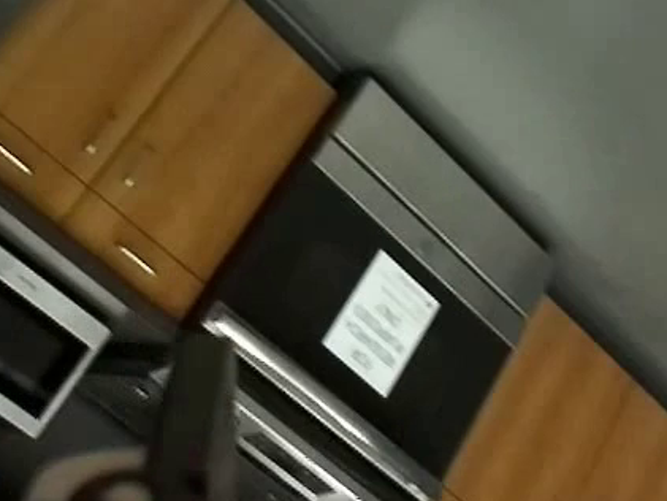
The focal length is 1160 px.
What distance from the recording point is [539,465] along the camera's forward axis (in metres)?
3.318

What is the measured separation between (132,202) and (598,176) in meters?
1.097

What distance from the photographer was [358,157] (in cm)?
295.1

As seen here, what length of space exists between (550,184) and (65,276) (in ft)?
3.914

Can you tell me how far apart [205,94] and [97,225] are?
1.423ft

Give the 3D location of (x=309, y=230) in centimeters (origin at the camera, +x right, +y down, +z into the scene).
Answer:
(-5.9, -4.9, 286.3)

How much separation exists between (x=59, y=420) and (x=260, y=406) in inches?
20.35

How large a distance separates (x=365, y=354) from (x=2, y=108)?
105.1cm

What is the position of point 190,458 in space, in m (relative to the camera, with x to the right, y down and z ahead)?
(-0.015, 0.022, 0.125)

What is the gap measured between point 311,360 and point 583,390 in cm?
101.6

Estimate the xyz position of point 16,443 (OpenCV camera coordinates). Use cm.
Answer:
(-76.7, 46.7, 281.8)

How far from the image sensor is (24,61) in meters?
2.640

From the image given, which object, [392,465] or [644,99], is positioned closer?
[644,99]

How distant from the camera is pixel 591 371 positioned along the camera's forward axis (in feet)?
11.330

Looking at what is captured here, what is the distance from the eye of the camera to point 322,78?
10.009 feet

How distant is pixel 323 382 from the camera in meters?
2.842

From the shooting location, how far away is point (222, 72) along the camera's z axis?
9.492 ft

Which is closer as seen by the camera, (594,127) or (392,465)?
(594,127)

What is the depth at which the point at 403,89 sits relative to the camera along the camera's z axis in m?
2.887

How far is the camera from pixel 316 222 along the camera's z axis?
2.870 meters
